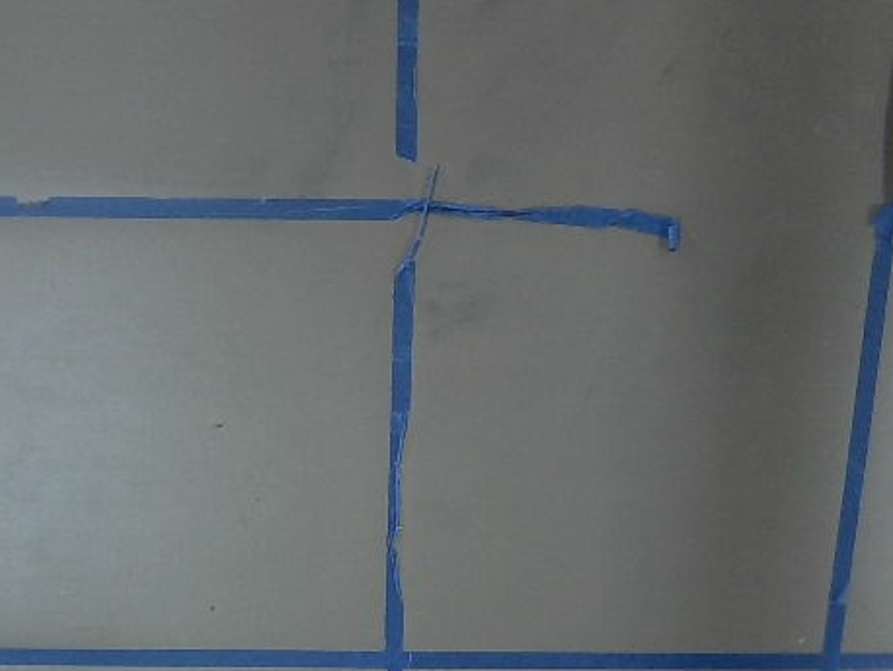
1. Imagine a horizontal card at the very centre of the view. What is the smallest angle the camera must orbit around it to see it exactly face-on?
about 10 degrees
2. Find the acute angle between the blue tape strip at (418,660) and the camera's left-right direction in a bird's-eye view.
about 1 degree
